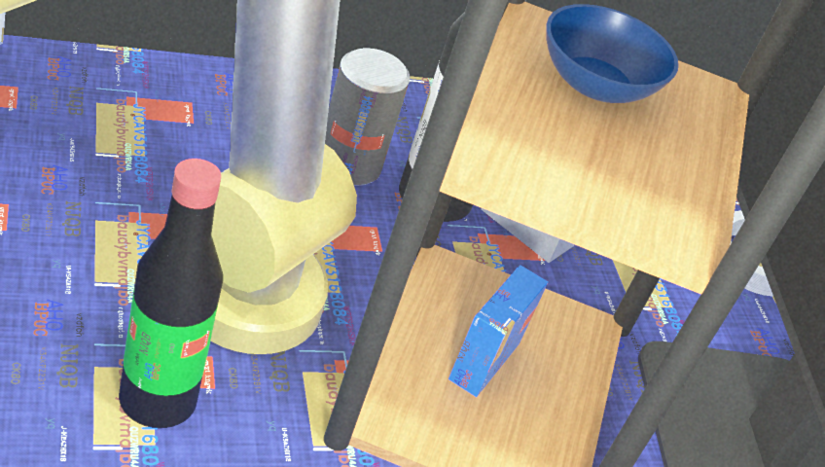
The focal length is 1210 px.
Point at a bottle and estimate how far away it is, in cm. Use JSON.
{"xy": [174, 305], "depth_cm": 82.4}
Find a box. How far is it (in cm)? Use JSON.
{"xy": [497, 330], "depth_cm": 95.2}
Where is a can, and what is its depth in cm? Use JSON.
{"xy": [366, 111], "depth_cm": 111.2}
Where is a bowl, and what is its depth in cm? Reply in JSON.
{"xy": [609, 53], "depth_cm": 91.0}
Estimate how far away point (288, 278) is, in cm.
97.7
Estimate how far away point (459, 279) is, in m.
1.102
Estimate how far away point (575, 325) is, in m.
1.097
